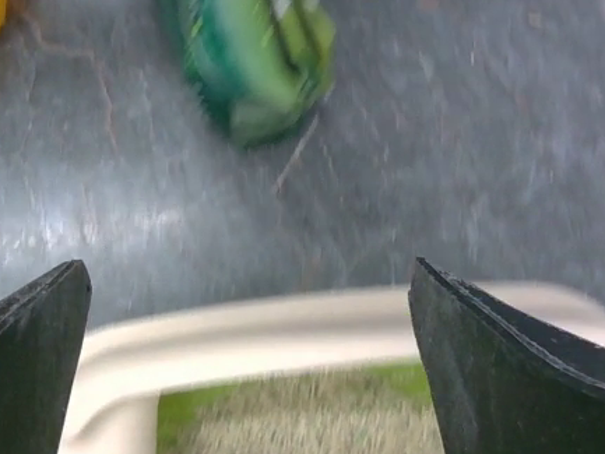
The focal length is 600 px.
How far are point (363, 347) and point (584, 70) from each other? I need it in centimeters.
33.8
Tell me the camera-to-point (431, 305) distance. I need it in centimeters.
13.7
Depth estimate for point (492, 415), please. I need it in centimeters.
10.4
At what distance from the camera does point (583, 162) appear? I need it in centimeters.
47.1
